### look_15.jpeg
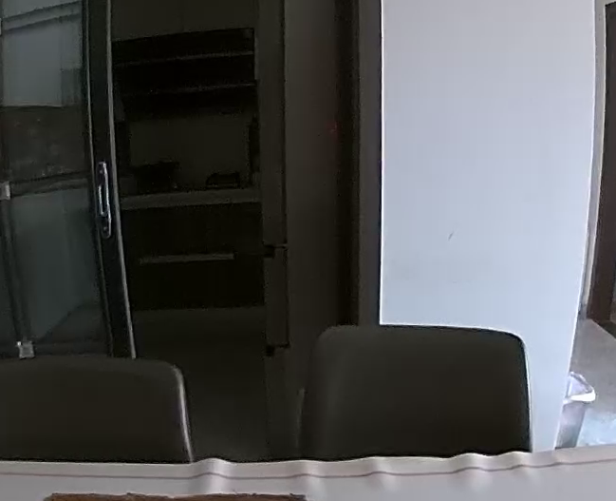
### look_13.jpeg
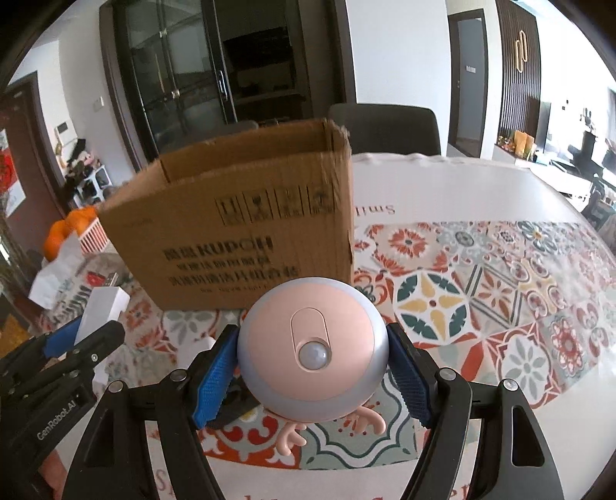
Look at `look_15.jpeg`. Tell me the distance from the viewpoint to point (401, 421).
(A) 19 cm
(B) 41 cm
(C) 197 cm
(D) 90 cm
D
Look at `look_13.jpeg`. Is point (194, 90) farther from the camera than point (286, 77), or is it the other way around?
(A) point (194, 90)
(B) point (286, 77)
B
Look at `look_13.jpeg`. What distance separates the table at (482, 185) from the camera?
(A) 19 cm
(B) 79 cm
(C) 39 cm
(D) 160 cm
C
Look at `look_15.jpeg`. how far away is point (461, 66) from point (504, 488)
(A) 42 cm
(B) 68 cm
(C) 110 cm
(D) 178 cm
C
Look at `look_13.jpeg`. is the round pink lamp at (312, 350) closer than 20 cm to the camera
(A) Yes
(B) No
A
